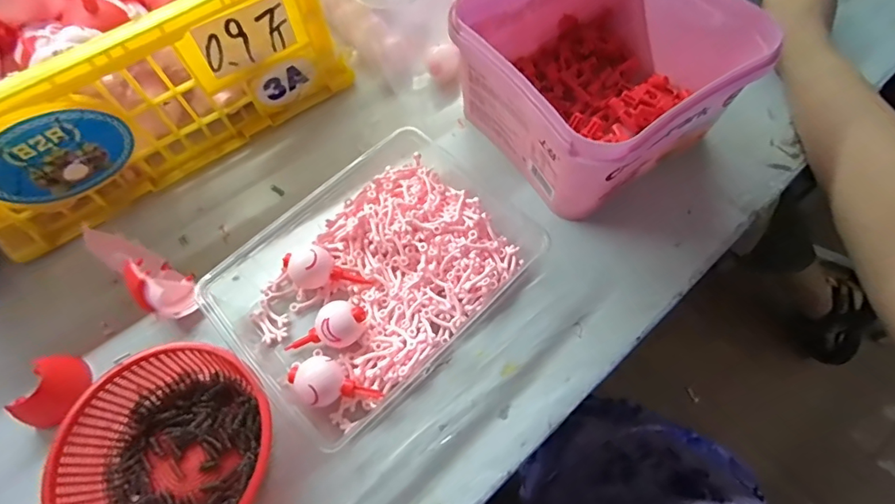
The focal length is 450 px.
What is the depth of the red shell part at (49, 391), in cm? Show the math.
Edge pixels: (73, 356), (29, 426)
Actual span ~ 6.2 cm
Span in the image = sqrt((73 - 29)**2 + (426 - 356)**2) = 83 px
Distance = focal length * actual span / span in the image = 450 * 6.2 / 83 = 33.6 cm
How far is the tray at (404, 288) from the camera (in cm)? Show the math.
Edge pixels: (278, 402), (523, 211)
Actual span ~ 24.6 cm
Span in the image = sqrt((523 - 278)**2 + (402 - 211)**2) = 311 px
Distance = focal length * actual span / span in the image = 450 * 24.6 / 311 = 35.6 cm
